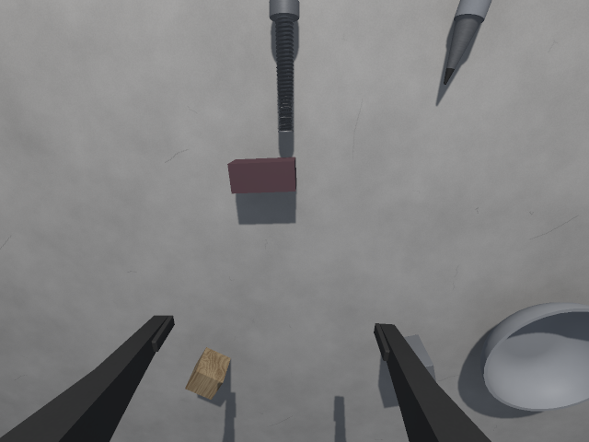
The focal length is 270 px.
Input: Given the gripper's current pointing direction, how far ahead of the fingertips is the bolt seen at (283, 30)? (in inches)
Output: It's 3.7 in.
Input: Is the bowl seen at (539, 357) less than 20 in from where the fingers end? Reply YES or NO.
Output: YES
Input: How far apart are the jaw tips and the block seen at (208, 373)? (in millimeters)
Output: Around 182 mm to the block seen at (208, 373).
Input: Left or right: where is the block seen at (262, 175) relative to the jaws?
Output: From what I can see, left.
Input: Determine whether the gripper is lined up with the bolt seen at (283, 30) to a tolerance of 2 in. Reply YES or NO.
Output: NO
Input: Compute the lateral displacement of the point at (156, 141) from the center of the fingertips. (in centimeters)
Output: Just about 9.9 cm left.
